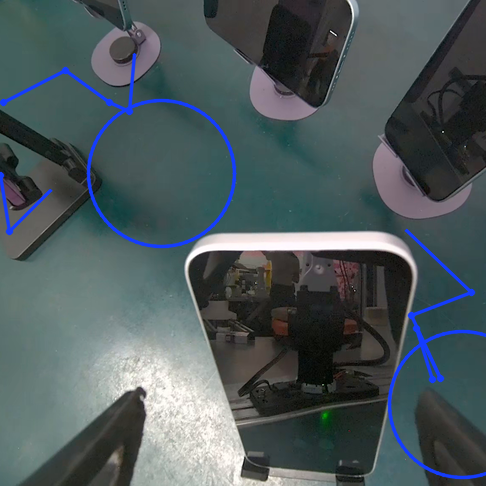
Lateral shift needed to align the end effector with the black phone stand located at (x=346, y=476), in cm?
right: 3.8 cm
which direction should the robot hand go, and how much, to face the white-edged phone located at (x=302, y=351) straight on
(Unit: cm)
right: 1.0 cm; up: 0.5 cm
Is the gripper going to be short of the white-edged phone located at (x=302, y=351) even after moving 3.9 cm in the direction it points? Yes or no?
no
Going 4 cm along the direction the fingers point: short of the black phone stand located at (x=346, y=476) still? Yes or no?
no
